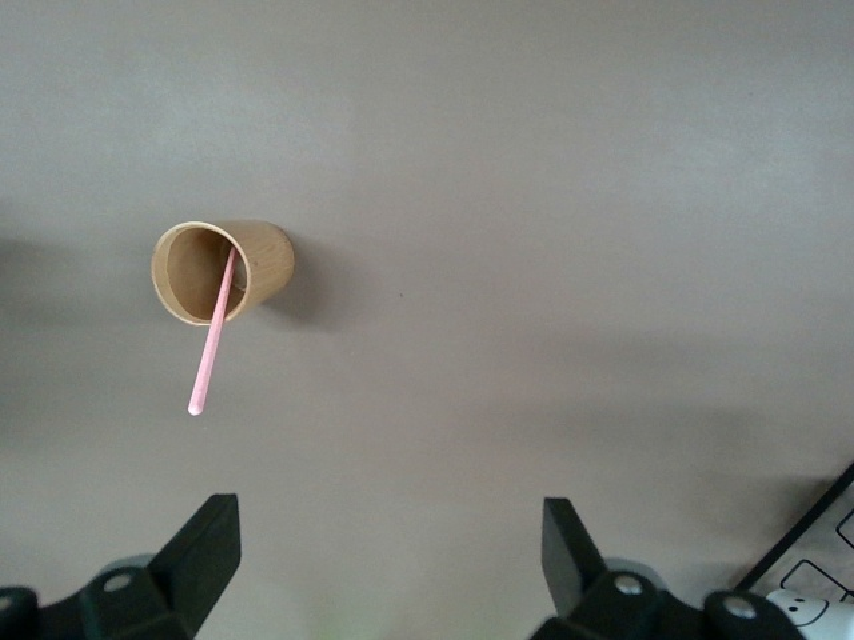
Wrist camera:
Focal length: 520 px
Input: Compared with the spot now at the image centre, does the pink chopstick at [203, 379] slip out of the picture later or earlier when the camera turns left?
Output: later
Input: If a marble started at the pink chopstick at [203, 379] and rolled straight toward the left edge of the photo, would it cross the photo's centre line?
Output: no
